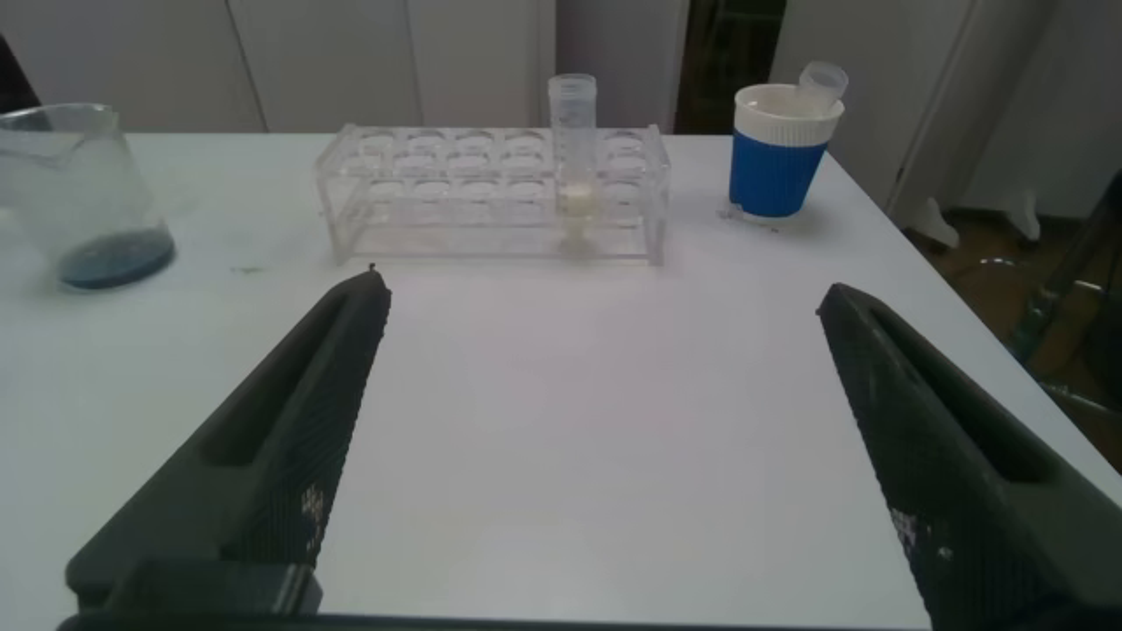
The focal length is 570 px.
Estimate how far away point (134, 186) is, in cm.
37.7
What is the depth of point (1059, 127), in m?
1.61
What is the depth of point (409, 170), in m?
0.39
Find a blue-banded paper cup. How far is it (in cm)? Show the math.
Position in the image: (781, 137)
Edges: (782, 217), (790, 84)
Span in pixels = √((790 − 782)² + (217 − 84)²) = 133 px
True span ≈ 10.4 cm
Distance = focal length × true span / span in pixels = 570 × 10.4 / 133 = 44.6 cm
